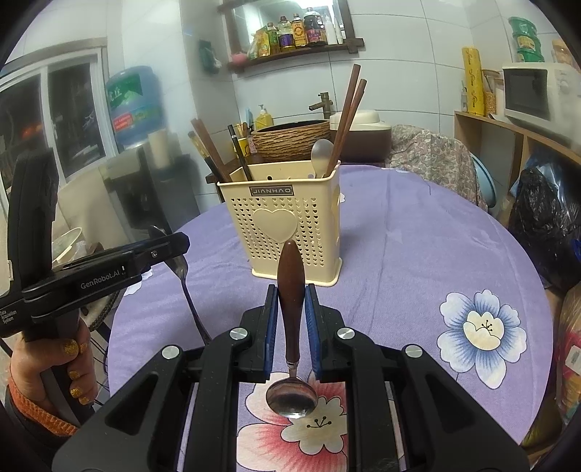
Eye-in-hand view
- Tell me the distance between the camera and pixel (469, 136).
(a) 87.5 cm
(b) 42.5 cm
- a
- Please tell me the depth of pixel (434, 296) as seen from the camera.
(a) 24.0 cm
(b) 8.2 cm
(c) 14.0 cm
- a
- Which of these two is further from the camera: pixel (282, 201), pixel (253, 292)?
(a) pixel (282, 201)
(b) pixel (253, 292)
- b
- I'd like the distance from the camera to pixel (380, 267).
(a) 58.1 cm
(b) 30.7 cm
- b
